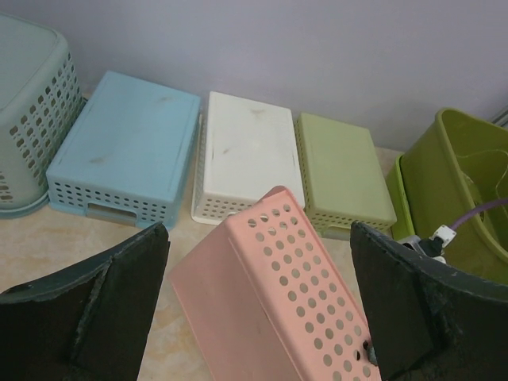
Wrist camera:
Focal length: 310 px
For lining up with the blue basket located at <119, 170>, which lateral direction is correct for the gripper? Answer: Left
Which side of the pink perforated basket located at <272, 311> are the gripper jaws on in the image, right or left? Answer: Left
to bring the pink perforated basket located at <272, 311> to the blue basket located at <119, 170>, closer to camera or farther from camera? Answer: Farther
Regarding the picture, is the blue basket located at <119, 170> down or up from the pink perforated basket located at <272, 311>? Answer: Up
